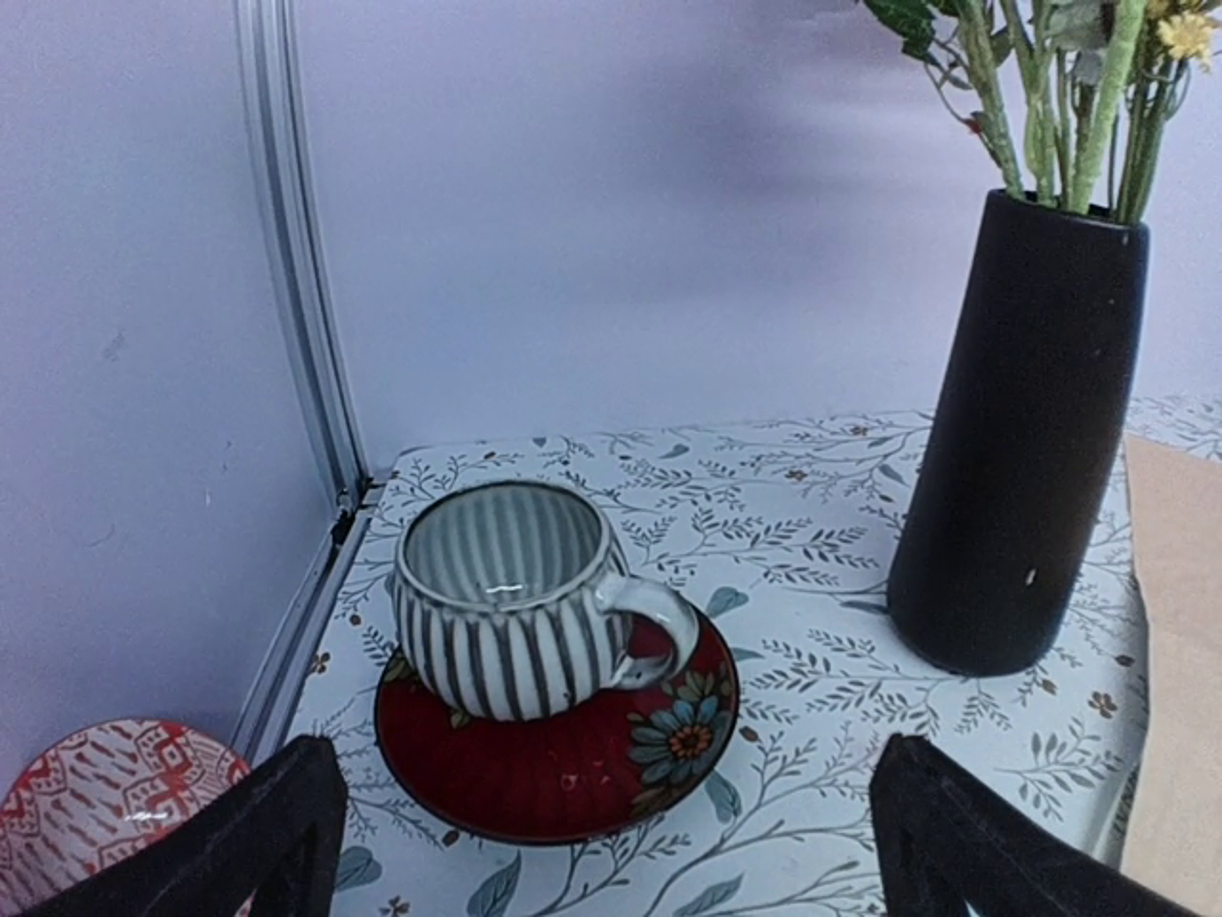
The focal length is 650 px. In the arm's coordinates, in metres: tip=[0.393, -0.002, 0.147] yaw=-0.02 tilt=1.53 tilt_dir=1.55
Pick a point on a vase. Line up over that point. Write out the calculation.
Vase: pixel (1028, 421)
Spot straight below the gripper: below the image
Error right in the image: about 0.159 m
Error up in the image: about 0.132 m
Image right, in the arm's axes = (cos(yaw), sin(yaw)) = (cos(-0.02), sin(-0.02)) = (1.000, -0.020)
Image up, in the arm's axes = (-sin(yaw), cos(yaw)) = (0.020, 1.000)
Move = error right * image right + error up * image up = 0.159 * (1.000, -0.020) + 0.132 * (0.020, 1.000) = (0.162, 0.129) m
Target = tip + move = (0.393, -0.002) + (0.162, 0.129) = (0.555, 0.127) m
Distance to move = sqrt(0.162^2 + 0.129^2) = 0.207 m
Lined up before the move (within 0.02 m)? 0.207 >= 0.02, so no
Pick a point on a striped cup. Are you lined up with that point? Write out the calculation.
Striped cup: pixel (524, 619)
Spot straight below the gripper: below the image
Error right in the image: about -0.032 m
Error up in the image: about 0.109 m
Image right, in the arm's axes = (cos(yaw), sin(yaw)) = (cos(-0.02), sin(-0.02)) = (1.000, -0.020)
Image up, in the arm's axes = (-sin(yaw), cos(yaw)) = (0.020, 1.000)
Move = error right * image right + error up * image up = -0.032 * (1.000, -0.020) + 0.109 * (0.020, 1.000) = (-0.030, 0.110) m
Target = tip + move = (0.393, -0.002) + (-0.030, 0.110) = (0.363, 0.108) m
Distance to move = sqrt((-0.030)^2 + 0.110^2) = 0.114 m
Lined up (within 0.02 m)? 0.114 >= 0.02, so no
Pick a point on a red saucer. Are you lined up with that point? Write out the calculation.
Red saucer: pixel (579, 774)
Spot straight below the gripper: below the image
Error right in the image: about -0.019 m
Error up in the image: about 0.091 m
Image right, in the arm's axes = (cos(yaw), sin(yaw)) = (cos(-0.02), sin(-0.02)) = (1.000, -0.020)
Image up, in the arm's axes = (-sin(yaw), cos(yaw)) = (0.020, 1.000)
Move = error right * image right + error up * image up = -0.019 * (1.000, -0.020) + 0.091 * (0.020, 1.000) = (-0.017, 0.091) m
Target = tip + move = (0.393, -0.002) + (-0.017, 0.091) = (0.376, 0.089) m
Distance to move = sqrt((-0.017)^2 + 0.091^2) = 0.093 m
Lined up (within 0.02 m)? 0.093 >= 0.02, so no
